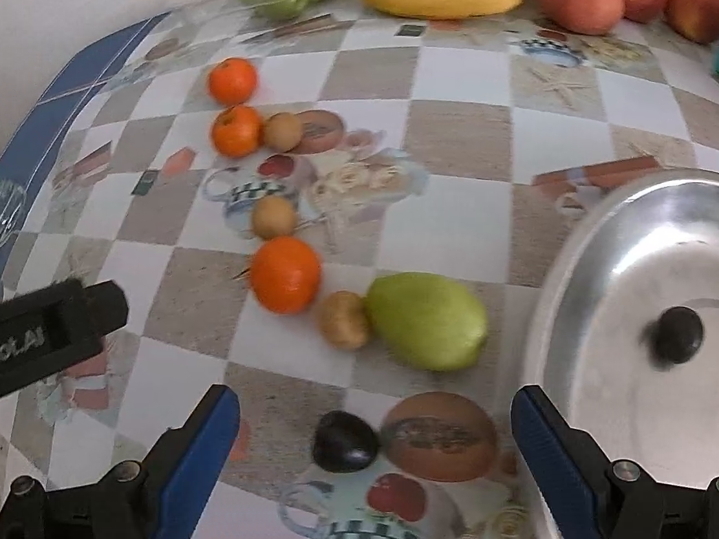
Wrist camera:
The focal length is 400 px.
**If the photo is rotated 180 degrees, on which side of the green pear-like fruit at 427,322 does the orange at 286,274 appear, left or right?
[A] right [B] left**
A

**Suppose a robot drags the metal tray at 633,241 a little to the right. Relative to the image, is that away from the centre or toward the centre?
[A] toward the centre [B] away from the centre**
B

